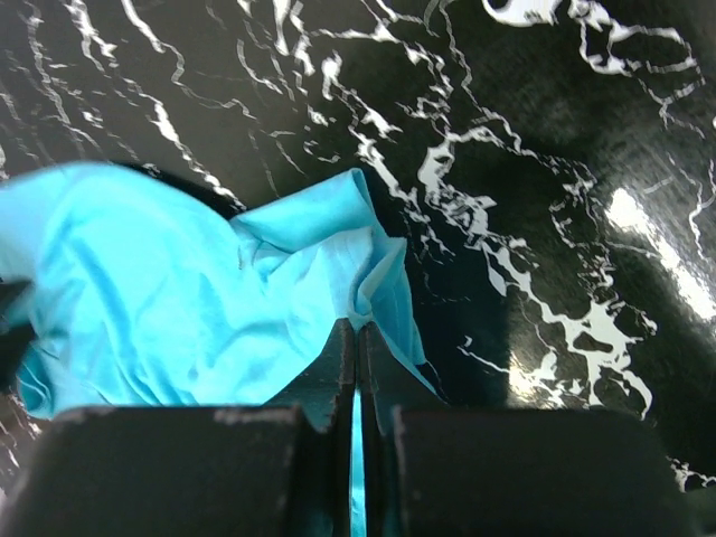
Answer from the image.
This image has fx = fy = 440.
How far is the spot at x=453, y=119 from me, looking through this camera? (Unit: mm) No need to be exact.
It's about 216 millimeters away.
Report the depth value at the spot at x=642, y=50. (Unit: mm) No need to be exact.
176 millimeters or so.
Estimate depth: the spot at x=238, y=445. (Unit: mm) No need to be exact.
33 millimeters, roughly.
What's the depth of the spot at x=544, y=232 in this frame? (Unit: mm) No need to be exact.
Somewhere near 213 millimeters.
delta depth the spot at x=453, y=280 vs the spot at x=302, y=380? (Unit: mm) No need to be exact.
148 millimeters farther.
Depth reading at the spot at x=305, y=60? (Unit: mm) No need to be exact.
That's 242 millimeters.
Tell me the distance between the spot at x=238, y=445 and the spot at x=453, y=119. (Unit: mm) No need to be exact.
Close to 211 millimeters.
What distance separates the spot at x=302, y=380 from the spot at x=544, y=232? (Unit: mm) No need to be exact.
163 millimeters
